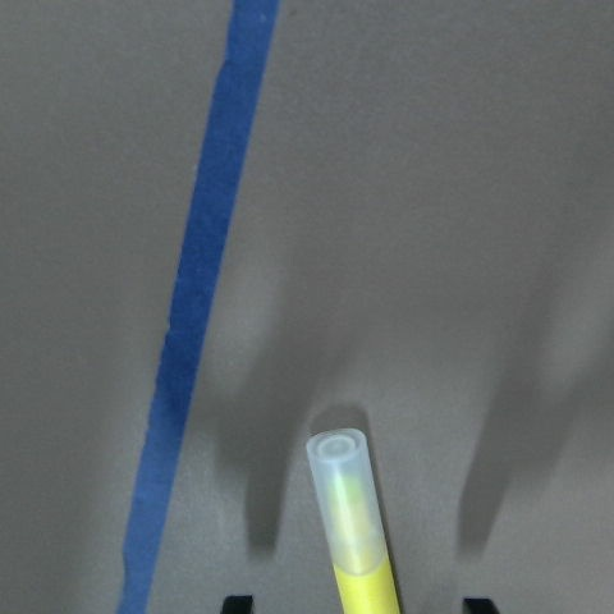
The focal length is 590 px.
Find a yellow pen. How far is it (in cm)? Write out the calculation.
Location: (354, 539)
Edge pixels: (324, 530), (382, 518)
Size in pixels = √((382 - 324)² + (530 - 518)²) = 59 px
Real size ≈ 1.6 cm
Depth = focal length · real size / size in pixels = 590 · 1.6 / 59 = 16.0 cm
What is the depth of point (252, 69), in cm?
13.1
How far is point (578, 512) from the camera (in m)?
0.167
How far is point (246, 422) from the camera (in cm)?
15.8
